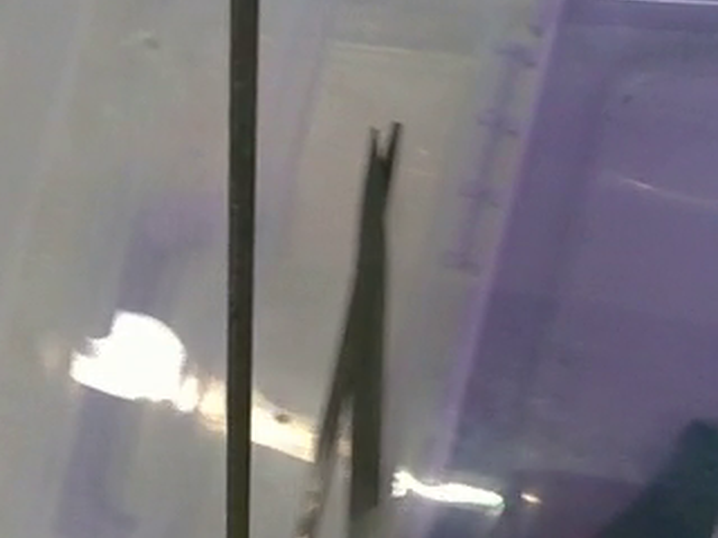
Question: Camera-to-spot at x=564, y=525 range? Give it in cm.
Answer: 23.9 centimeters

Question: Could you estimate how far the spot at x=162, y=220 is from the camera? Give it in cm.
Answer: 29.4 centimeters

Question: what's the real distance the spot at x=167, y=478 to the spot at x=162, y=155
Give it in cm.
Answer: 10.9 centimeters

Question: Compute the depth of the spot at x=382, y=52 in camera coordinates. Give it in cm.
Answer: 28.0 centimeters

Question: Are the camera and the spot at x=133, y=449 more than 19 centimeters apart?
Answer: yes

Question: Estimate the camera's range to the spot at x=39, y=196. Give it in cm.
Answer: 31.3 centimeters

